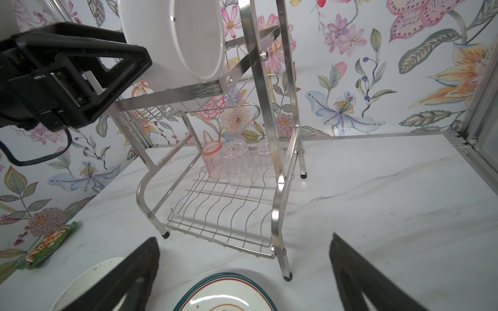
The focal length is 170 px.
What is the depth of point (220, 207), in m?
0.468
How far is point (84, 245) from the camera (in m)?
0.502
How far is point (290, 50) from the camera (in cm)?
32.2
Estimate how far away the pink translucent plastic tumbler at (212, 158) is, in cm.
43.6
